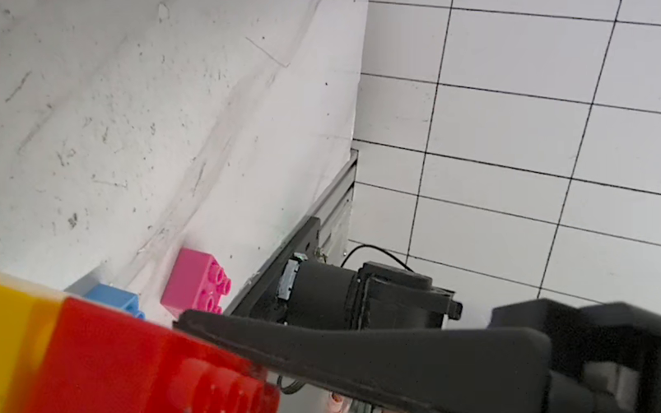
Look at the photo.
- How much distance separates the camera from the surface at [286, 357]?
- ~120 millimetres
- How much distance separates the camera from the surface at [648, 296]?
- ~678 millimetres
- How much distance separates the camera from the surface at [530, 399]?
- ~115 millimetres
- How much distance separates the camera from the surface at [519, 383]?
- ~116 millimetres
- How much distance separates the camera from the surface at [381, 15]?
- ~677 millimetres
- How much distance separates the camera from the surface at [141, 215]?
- ~250 millimetres
